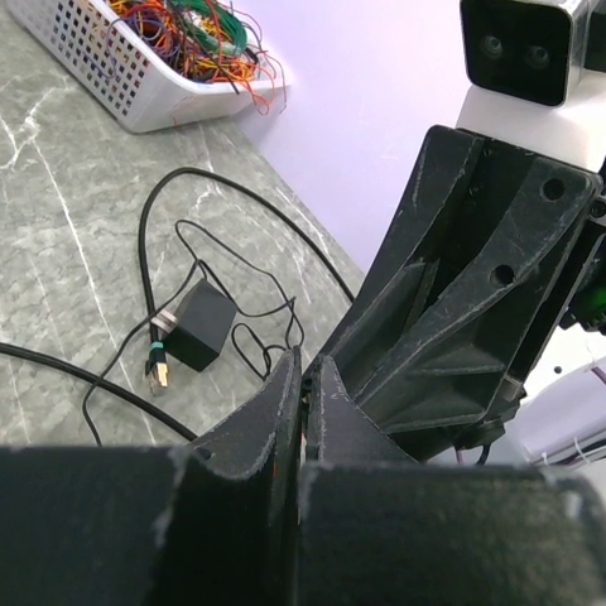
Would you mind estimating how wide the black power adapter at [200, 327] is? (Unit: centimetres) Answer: About 5.1 centimetres.
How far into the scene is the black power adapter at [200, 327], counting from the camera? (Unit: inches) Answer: About 16.1 inches.
